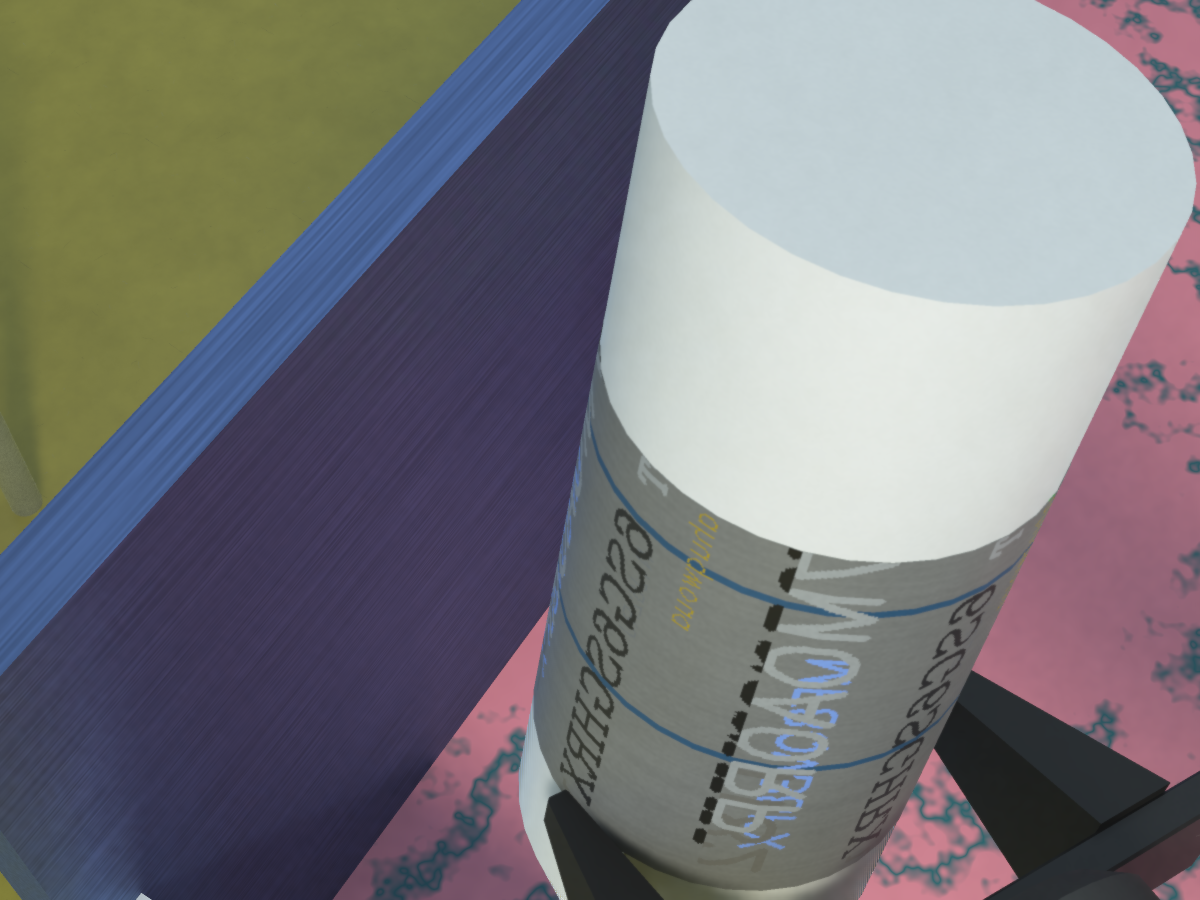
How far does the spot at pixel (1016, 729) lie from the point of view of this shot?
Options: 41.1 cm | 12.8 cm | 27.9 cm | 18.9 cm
27.9 cm
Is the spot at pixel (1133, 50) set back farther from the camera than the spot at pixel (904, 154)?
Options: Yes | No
Yes
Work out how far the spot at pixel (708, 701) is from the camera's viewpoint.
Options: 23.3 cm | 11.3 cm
23.3 cm
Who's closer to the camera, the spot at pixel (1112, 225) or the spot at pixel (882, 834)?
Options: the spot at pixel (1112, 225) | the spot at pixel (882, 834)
the spot at pixel (1112, 225)
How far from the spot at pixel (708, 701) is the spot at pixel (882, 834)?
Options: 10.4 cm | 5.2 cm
5.2 cm
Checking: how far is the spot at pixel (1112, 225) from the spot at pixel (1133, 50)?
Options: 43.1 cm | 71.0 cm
71.0 cm
